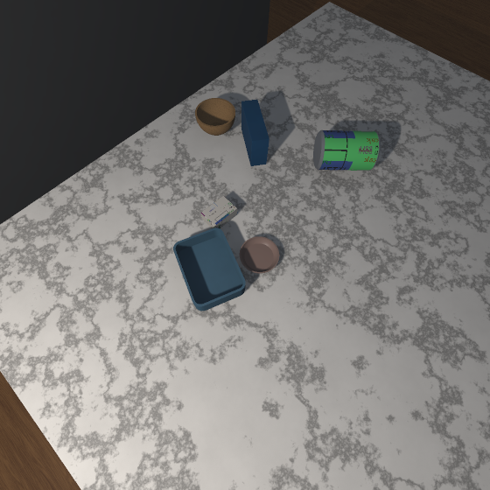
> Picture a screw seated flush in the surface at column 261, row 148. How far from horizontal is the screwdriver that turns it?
~0 deg
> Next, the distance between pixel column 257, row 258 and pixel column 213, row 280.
~3.4 inches
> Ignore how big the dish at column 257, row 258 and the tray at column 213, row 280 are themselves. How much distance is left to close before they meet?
~0.4 inches
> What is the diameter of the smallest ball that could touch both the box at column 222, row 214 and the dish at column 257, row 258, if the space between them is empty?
~2.2 inches
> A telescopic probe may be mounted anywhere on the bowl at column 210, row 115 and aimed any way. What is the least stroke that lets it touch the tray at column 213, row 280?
~8.7 inches
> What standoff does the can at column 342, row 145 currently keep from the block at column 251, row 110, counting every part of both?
~3.8 inches
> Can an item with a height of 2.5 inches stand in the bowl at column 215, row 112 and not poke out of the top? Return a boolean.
false
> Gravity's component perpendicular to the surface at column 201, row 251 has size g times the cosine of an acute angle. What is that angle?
~0 deg
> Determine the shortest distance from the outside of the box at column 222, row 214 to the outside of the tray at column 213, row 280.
~0.3 inches
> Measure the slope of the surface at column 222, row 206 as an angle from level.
~0 deg
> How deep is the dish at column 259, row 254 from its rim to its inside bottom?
~0.4 inches
